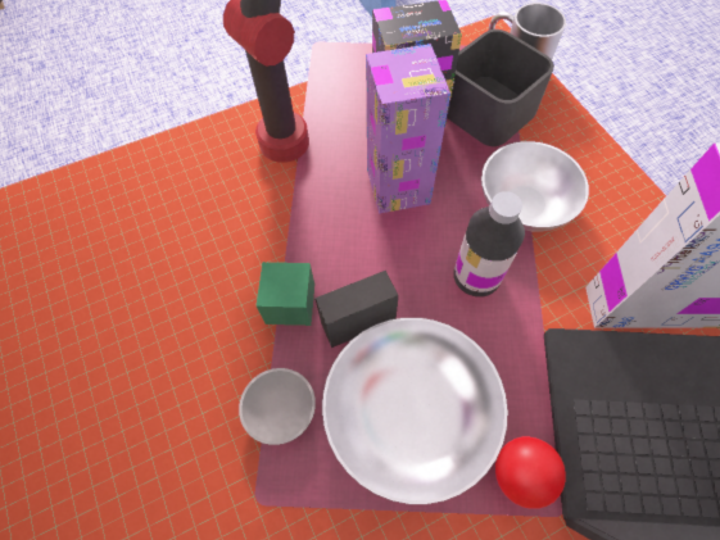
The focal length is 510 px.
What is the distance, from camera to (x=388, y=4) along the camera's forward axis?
6.301 feet

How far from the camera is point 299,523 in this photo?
1.678ft

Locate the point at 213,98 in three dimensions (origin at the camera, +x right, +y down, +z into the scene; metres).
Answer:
(-0.529, -0.622, 1.850)

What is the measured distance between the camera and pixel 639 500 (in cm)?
50.1

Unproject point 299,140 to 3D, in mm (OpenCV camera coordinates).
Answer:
(-83, -178, 699)

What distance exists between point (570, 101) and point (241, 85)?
4.615 ft

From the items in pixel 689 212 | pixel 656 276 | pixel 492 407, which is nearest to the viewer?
pixel 689 212

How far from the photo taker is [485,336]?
23.53 inches

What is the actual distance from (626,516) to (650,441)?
82 millimetres

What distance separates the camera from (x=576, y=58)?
6.286ft

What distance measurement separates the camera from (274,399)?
1.853 ft

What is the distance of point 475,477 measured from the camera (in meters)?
0.489

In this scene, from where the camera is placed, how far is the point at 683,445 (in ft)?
1.719

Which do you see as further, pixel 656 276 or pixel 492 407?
pixel 492 407

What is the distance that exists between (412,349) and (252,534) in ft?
0.830

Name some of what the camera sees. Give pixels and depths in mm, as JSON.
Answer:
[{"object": "bowl", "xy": [537, 184], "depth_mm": 692}, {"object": "bin", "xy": [502, 77], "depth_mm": 774}, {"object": "cube", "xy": [285, 294], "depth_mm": 567}, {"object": "ball", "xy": [530, 472], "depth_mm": 467}]

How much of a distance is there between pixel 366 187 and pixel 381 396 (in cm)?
29.1
